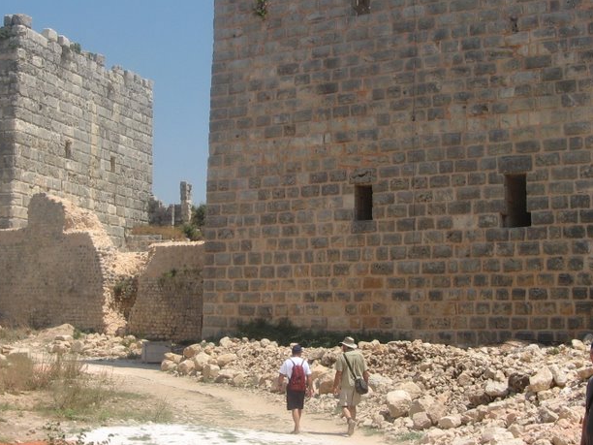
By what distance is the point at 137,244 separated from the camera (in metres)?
24.2

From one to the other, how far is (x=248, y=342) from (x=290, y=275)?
127cm

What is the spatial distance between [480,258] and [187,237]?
534 inches

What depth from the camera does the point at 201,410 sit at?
11136mm

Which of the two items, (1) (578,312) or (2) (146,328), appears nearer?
(1) (578,312)

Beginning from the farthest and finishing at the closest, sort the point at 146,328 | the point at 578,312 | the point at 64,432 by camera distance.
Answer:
the point at 146,328 > the point at 578,312 > the point at 64,432

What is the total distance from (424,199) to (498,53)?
2392mm

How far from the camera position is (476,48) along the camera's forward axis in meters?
13.7

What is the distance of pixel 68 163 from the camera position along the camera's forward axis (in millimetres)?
24161

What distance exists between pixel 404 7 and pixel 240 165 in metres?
3.74

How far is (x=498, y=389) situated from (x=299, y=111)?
264 inches

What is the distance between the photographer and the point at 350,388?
10185 mm

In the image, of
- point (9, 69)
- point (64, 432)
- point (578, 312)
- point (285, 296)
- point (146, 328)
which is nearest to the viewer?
point (64, 432)

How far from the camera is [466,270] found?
13.4 metres

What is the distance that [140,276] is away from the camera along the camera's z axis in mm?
19182

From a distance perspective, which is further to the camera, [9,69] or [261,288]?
[9,69]

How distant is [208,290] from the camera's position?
15.6 metres

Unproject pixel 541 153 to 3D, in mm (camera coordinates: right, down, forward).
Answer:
(3466, -978, 13109)

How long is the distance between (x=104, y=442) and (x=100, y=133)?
18884 millimetres

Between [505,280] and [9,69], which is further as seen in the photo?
[9,69]

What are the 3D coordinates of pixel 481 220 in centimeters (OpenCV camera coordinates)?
(268, -3, 1343)

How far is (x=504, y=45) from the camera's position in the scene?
44.3 feet

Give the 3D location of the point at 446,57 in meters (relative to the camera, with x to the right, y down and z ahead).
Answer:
(2.26, -2.49, 13.87)
